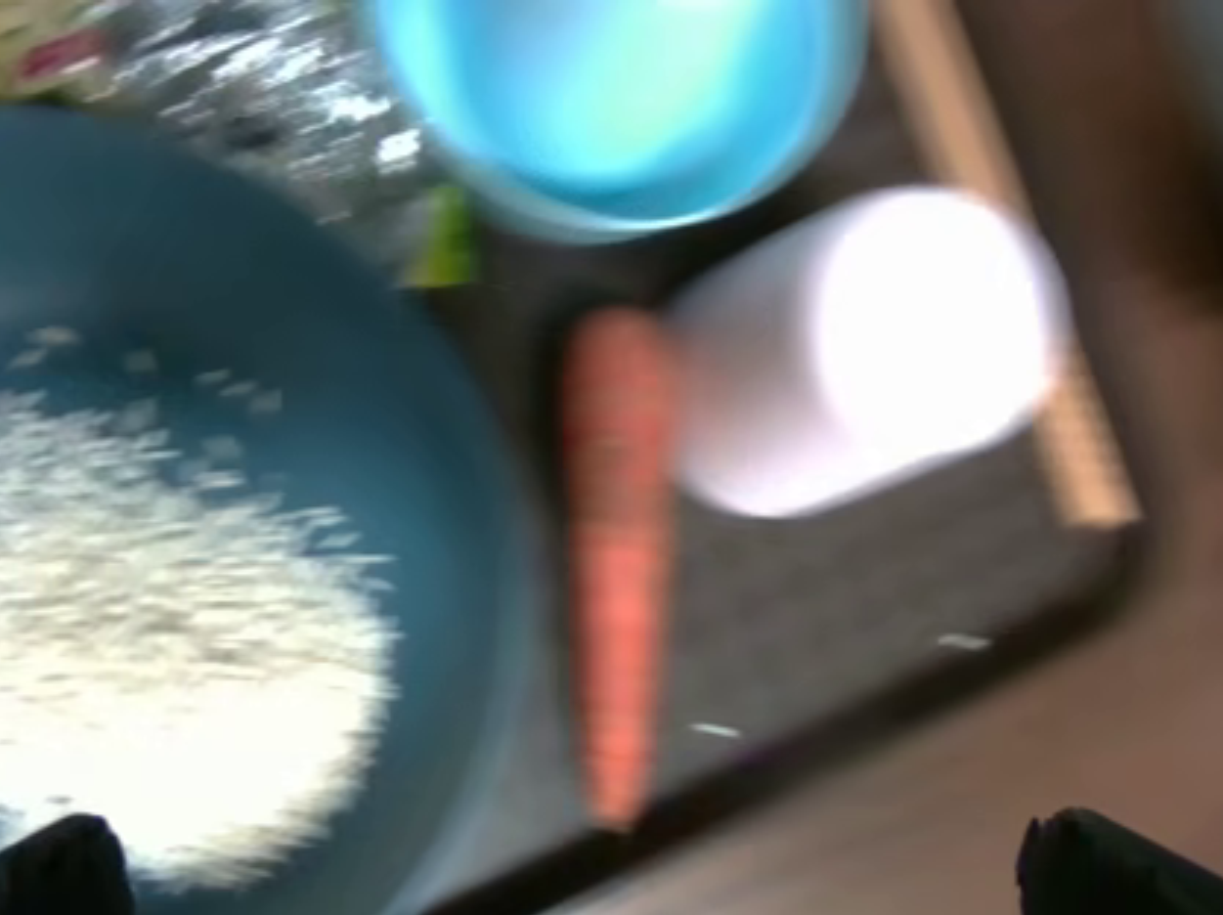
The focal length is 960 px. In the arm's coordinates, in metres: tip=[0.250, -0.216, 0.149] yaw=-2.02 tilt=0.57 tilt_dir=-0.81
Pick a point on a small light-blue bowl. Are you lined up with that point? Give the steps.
Small light-blue bowl: at (626, 115)
Spot straight below the gripper: (445, 715)
Error right in the picture: about 0.041 m
Error up in the picture: about 0.144 m
Picture right, in the arm's axes = (cos(yaw), sin(yaw)) = (cos(-2.02), sin(-2.02)) = (-0.434, -0.901)
Picture up, in the arm's axes = (-sin(yaw), cos(yaw)) = (0.901, -0.434)
Move = error right * picture right + error up * picture up = 0.041 * (-0.434, -0.901) + 0.144 * (0.901, -0.434) = (0.112, -0.099) m
Target = tip + move = (0.250, -0.216) + (0.112, -0.099) = (0.362, -0.315) m
Length of the move = sqrt(0.112^2 + (-0.099)^2) = 0.149 m
Lined up (within 0.02 m)? 0.149 >= 0.02, so no
